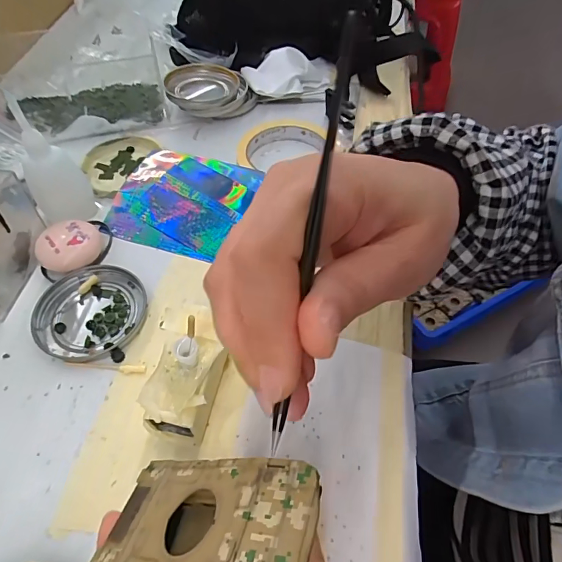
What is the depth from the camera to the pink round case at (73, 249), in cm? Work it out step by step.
Opposite edges: (34, 246), (104, 246)
Physical size parallel to the image plane ~ 5.6 cm
Apparent size = 104 - 34 = 70 px
Focal length ~ 420 px
Depth = focal length * physical size / apparent size = 420 * 5.6 / 70 = 33.6 cm
